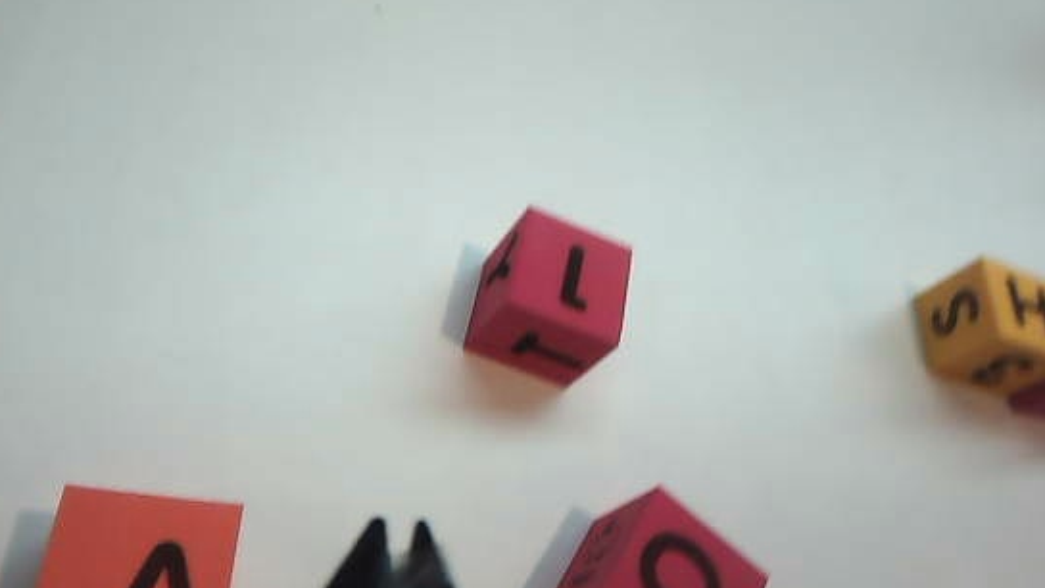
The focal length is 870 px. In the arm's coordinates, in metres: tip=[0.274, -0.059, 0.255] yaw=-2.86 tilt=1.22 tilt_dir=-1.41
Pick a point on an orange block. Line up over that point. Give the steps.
Orange block: at (133, 583)
Going straight down, the gripper lands: below the picture
Gap right in the picture ≈ -0.034 m
Gap up in the picture ≈ 0.042 m
Picture right, in the arm's axes = (cos(yaw), sin(yaw)) = (cos(-2.86), sin(-2.86)) = (-0.961, -0.278)
Picture up, in the arm's axes = (-sin(yaw), cos(yaw)) = (0.278, -0.961)
Move = gap right * picture right + gap up * picture up = -0.034 * (-0.961, -0.278) + 0.042 * (0.278, -0.961) = (0.044, -0.031) m
Goal = tip + move = (0.274, -0.059) + (0.044, -0.031) = (0.318, -0.090) m
Length of the move = sqrt(0.044^2 + (-0.031)^2) = 0.054 m
Lined up to begin with (within 0.02 m)? 0.054 >= 0.02, so no
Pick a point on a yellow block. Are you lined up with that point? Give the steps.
Yellow block: at (992, 323)
Going straight down, the gripper lands: below the picture
Gap right in the picture ≈ 0.337 m
Gap up in the picture ≈ 0.210 m
Picture right, in the arm's axes = (cos(yaw), sin(yaw)) = (cos(-2.86), sin(-2.86)) = (-0.961, -0.278)
Picture up, in the arm's axes = (-sin(yaw), cos(yaw)) = (0.278, -0.961)
Move = gap right * picture right + gap up * picture up = 0.337 * (-0.961, -0.278) + 0.210 * (0.278, -0.961) = (-0.265, -0.295) m
Goal = tip + move = (0.274, -0.059) + (-0.265, -0.295) = (0.009, -0.354) m
Length of the move = sqrt((-0.265)^2 + (-0.295)^2) = 0.397 m
Lined up (within 0.02 m)? 0.397 >= 0.02, so no
